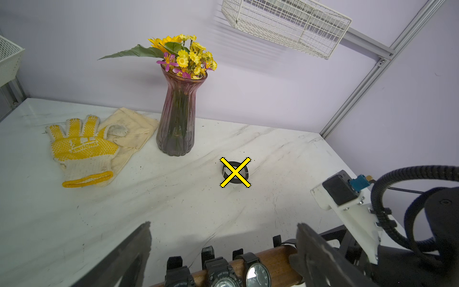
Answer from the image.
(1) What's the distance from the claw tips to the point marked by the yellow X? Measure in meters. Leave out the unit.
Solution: 0.382
